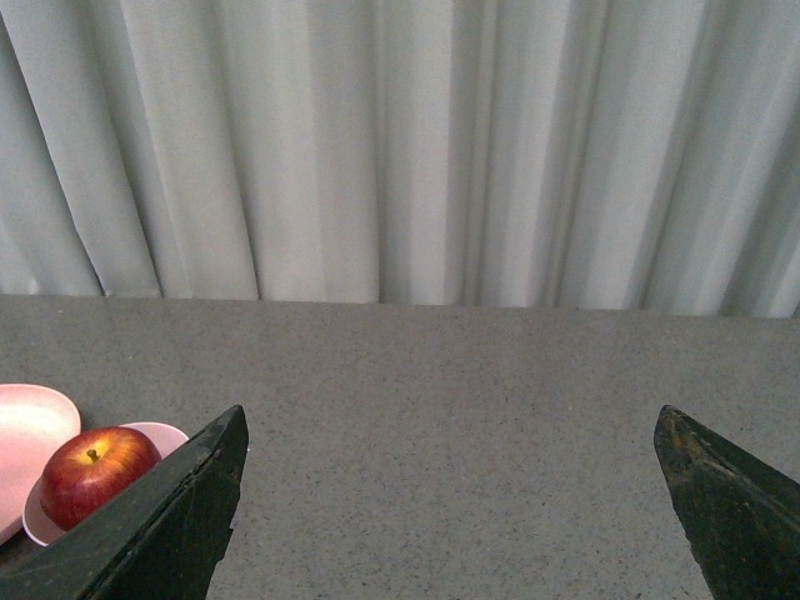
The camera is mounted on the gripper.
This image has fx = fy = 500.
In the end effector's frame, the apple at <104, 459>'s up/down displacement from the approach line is 7.9 in down.
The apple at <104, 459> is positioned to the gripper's left.
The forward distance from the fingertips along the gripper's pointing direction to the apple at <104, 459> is 6.8 in.
